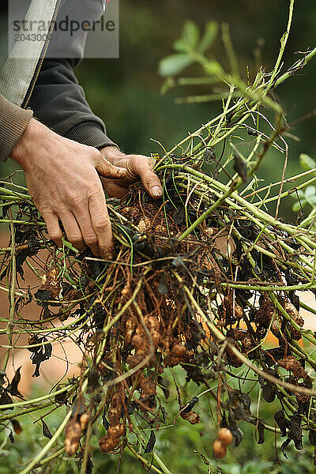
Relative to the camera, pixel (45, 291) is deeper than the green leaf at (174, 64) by 37.0 centimetres.
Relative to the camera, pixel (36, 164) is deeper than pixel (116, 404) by 17.3 centimetres.
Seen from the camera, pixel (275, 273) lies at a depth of 121.1 centimetres.
